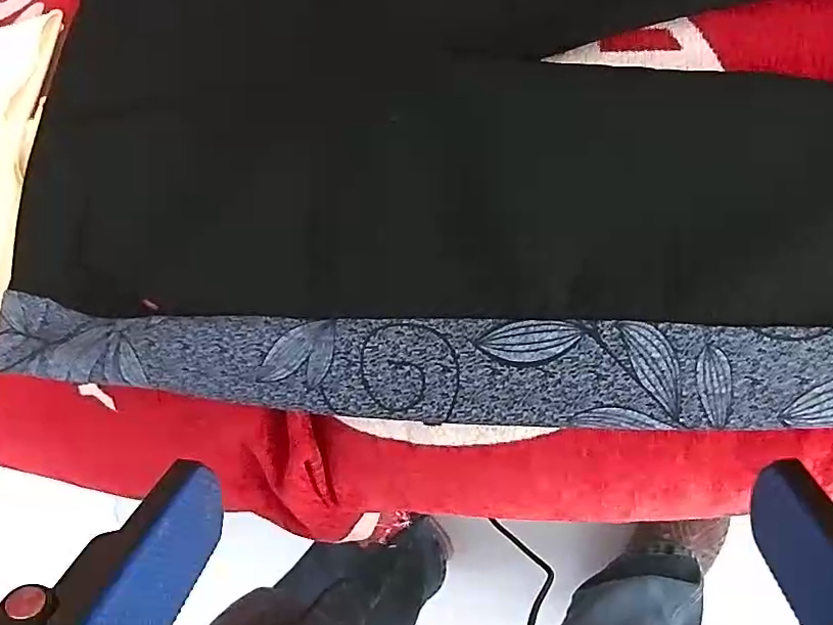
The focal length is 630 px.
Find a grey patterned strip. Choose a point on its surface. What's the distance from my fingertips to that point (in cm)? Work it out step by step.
Where the fingertips would meet: pixel (492, 462), depth ≈ 12.9 cm
Grey patterned strip: pixel (440, 371), depth ≈ 31.0 cm
Ahead = object depth - fingertip depth = 31.0 - 12.9 = 18.1 cm
Right of the fingertips ≈ -2.4 cm
Down from the fingertips ≈ 0.5 cm
Total distance = sqrt(ahead^2 + right^2 + down^2) = sqrt(18.1^2 + (-2.4)^2 + 0.5^2) = 18.3 cm
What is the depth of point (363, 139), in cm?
30.9
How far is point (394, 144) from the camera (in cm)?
30.4
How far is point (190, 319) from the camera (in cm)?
32.7
